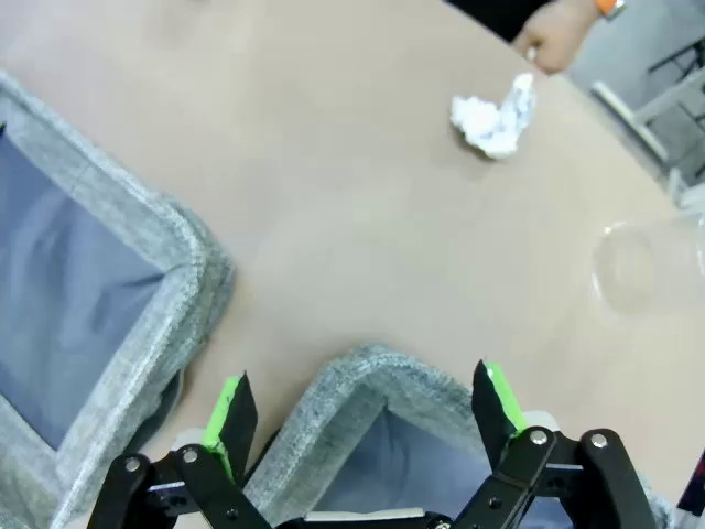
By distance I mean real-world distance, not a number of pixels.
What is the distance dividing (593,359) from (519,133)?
7.17 inches

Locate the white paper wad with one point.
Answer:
(496, 116)

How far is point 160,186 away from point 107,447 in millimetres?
168

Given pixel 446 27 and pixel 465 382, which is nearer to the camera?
pixel 465 382

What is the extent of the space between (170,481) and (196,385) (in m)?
0.16

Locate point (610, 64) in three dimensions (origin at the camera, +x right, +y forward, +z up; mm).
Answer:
(1193, 1384, 960)

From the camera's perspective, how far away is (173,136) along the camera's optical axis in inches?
9.86

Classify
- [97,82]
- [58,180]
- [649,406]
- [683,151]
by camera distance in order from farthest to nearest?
[683,151], [649,406], [97,82], [58,180]

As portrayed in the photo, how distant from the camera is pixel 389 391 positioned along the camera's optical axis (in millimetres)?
221

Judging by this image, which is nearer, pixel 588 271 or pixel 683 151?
pixel 588 271

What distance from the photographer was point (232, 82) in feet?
0.86

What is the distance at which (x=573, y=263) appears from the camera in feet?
0.92

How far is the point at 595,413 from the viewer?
0.876ft

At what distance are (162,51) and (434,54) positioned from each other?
8.53 inches

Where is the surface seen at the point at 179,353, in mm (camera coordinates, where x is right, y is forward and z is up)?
(-89, 195, -41)

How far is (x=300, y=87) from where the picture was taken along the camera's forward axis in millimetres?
267

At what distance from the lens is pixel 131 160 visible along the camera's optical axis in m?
0.24

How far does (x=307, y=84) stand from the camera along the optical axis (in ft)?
0.88
